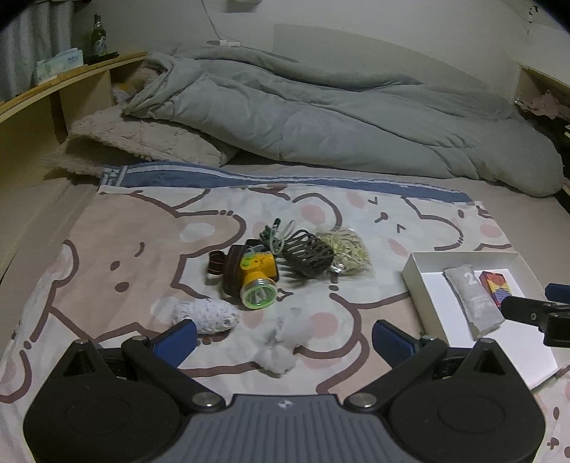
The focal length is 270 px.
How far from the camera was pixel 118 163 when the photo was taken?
519mm

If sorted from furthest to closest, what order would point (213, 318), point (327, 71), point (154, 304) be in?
point (327, 71)
point (154, 304)
point (213, 318)

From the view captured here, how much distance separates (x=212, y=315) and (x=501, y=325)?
18.52 inches

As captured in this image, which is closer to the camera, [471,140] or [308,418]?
[308,418]

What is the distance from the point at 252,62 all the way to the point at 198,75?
26.8 cm

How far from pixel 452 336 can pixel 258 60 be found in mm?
918

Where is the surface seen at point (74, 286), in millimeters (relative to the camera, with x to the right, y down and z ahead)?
(-329, 40, 321)

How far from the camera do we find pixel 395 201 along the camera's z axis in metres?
0.54

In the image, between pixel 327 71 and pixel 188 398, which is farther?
pixel 327 71

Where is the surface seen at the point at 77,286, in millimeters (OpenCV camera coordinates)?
(-323, 40, 323)

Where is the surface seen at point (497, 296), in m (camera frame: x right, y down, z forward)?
(0.381, 0.065, 0.362)

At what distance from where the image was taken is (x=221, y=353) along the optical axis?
30.7 cm

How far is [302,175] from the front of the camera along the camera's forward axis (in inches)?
25.42

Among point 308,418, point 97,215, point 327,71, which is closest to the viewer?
point 308,418

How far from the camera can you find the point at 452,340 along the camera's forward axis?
33.0 cm

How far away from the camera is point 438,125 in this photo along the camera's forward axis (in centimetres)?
67.9

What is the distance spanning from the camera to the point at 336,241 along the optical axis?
0.43 meters

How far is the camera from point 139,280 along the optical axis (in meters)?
0.36

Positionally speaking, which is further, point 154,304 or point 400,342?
point 154,304

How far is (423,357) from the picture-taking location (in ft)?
0.26

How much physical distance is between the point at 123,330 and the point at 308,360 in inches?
9.59

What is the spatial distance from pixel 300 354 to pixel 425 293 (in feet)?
0.64

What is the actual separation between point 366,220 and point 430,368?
1.481ft
